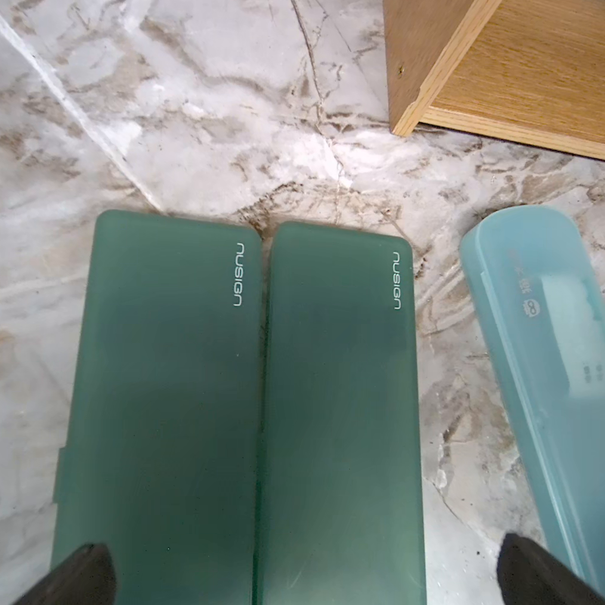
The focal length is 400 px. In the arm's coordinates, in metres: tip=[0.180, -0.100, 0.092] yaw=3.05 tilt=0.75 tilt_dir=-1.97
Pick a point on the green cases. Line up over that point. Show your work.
Green cases: at (161, 395)
Going straight down, the gripper lands at: (263, 513)
Gap right in the image ≈ -0.040 m
Gap up in the image ≈ 0.041 m
Image right, in the arm's axes = (cos(yaw), sin(yaw)) = (cos(3.05), sin(3.05)) = (-0.996, 0.091)
Image up, in the arm's axes = (-sin(yaw), cos(yaw)) = (-0.091, -0.996)
Move = gap right · image right + gap up · image up = -0.040 · (-0.996, 0.091) + 0.041 · (-0.091, -0.996) = (0.036, -0.044) m
Goal = tip + move = (0.180, -0.100) + (0.036, -0.044) = (0.216, -0.144) m
Distance to move = √(0.036² + (-0.044)²) = 0.057 m
Lined up before moving (within 0.02 m)? 0.057 ≥ 0.02, so no
